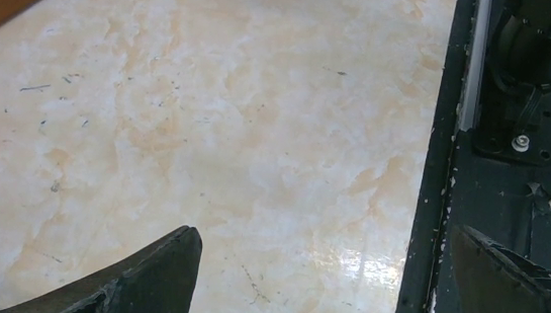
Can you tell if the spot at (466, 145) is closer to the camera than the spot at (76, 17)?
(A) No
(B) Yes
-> B
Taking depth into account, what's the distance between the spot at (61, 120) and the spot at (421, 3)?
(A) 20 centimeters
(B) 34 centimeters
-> B
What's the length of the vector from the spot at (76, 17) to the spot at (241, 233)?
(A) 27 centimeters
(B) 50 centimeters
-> A
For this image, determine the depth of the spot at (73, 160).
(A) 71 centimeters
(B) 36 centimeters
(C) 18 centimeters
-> B
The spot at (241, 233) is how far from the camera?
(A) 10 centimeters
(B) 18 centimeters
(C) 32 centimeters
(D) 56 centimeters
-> C
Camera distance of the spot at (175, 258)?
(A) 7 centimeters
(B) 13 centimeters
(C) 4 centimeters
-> B
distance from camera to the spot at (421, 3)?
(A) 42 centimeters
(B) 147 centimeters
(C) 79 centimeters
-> A
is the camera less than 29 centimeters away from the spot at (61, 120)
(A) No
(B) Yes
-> A
